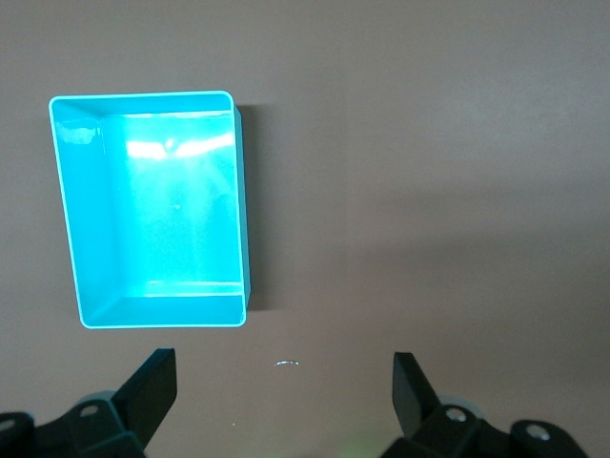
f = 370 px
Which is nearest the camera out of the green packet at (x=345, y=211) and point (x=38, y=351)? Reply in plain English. I don't see a green packet.
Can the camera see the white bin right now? No
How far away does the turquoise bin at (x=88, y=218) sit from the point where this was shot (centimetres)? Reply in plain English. The turquoise bin at (x=88, y=218) is at a depth of 54.4 centimeters.
